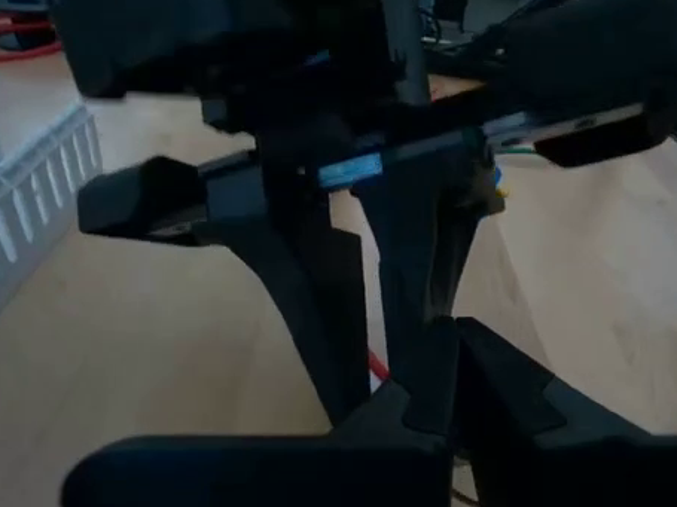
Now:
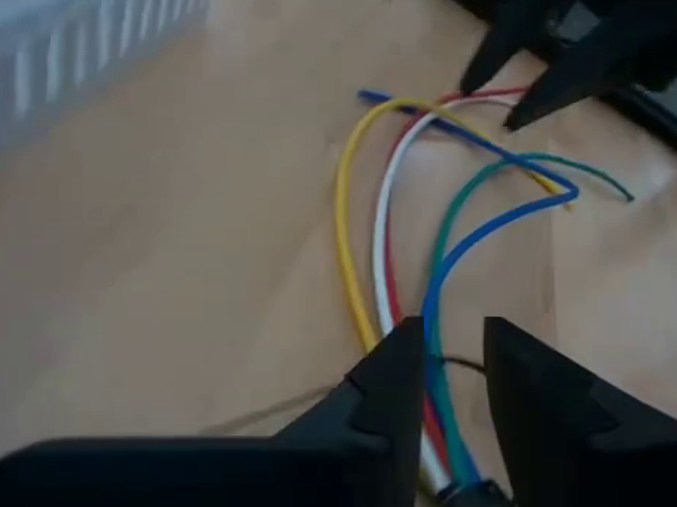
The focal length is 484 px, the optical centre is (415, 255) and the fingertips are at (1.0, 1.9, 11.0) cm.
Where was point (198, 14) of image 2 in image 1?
[94, 172]
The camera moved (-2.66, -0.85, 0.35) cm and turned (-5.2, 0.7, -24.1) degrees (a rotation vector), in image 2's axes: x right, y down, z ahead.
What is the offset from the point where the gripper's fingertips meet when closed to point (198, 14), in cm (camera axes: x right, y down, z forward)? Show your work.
Match in image 1: (94, 172)
Lens distortion: small
With the camera's turn undone = (94, 172) rotated by (5.2, -0.7, 24.1) degrees = (149, -5)
Shift in x = 149 - 198 = -49 px
Pixels from centre = 149 - 415 = -266 px
Depth = (focal length * move right - pixels from centre * move ahead) / shift = (484 * (-2.66) - (-266) * 0.35) / (-49) = (-1287.44 - (-93.1)) / (-49) = -1194.34 / (-49) = 24.4 cm
Right of the camera ~ -11.1 cm
Down from the camera ~ -12.3 cm
Offset = (right, down, depth) - fingertips = (-11.1, -12.3, 24.4) - (1.0, 1.9, 11.0) = (-12.1, -14.2, 13.4) cm
Between the fingers? no
